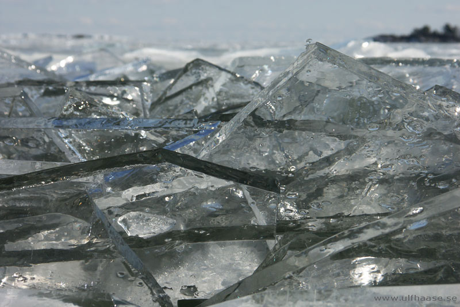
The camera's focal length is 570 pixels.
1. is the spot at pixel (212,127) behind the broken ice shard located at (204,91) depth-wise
Nope.
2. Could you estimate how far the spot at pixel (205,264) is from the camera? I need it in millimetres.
1128 millimetres.
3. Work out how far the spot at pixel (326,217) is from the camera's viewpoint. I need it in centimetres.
116.5 centimetres.
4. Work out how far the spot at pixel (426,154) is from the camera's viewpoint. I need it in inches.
44.8 inches.
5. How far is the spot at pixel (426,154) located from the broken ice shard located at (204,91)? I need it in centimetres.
77.2 centimetres.
